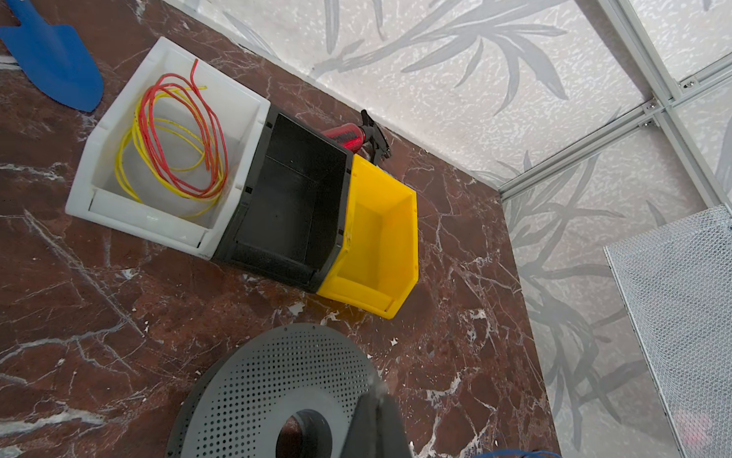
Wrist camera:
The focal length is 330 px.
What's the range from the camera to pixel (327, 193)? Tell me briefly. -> Roughly 457 millimetres.
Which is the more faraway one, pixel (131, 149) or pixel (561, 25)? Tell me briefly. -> Farther: pixel (561, 25)
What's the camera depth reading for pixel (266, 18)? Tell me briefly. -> 528 millimetres from the camera.
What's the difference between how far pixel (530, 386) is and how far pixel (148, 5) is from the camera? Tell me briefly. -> Pixel (530, 386) is 197 millimetres farther back.
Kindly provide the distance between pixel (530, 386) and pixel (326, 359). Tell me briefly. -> approx 503 millimetres
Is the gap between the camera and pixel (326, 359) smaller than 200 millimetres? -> No
